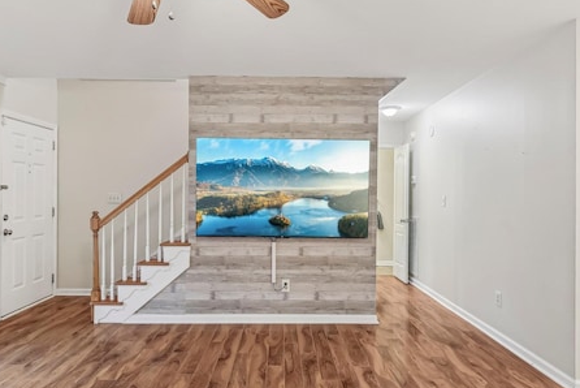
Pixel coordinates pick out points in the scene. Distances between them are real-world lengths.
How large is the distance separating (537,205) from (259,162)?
8.00 ft

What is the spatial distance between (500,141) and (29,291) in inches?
203

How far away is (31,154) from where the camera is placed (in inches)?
184

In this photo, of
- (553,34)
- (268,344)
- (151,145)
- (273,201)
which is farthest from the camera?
(151,145)

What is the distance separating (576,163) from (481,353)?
65.3 inches

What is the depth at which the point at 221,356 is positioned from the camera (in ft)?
10.7

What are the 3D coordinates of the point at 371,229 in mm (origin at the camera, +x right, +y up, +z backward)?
(836, -369, -4237)

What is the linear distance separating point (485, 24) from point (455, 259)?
260 cm

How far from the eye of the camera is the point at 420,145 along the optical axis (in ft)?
18.7

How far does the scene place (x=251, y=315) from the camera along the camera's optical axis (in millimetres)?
4138

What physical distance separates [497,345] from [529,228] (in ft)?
3.55

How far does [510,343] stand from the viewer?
135 inches

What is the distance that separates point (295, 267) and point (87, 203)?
2.86 meters

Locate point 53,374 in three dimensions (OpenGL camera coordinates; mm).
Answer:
(-1679, -1281, -2898)

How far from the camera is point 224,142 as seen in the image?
13.5 feet

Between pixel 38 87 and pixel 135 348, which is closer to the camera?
pixel 135 348

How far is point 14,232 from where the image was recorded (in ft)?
14.3

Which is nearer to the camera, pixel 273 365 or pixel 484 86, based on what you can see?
pixel 273 365

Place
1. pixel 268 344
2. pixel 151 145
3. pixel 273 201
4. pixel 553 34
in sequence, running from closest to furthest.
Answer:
1. pixel 553 34
2. pixel 268 344
3. pixel 273 201
4. pixel 151 145

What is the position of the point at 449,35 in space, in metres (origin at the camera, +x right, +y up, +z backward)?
(1.17, 1.16, -3.02)

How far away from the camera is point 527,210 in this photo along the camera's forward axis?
10.7 feet

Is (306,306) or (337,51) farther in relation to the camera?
(306,306)

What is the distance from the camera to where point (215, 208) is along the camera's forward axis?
415cm
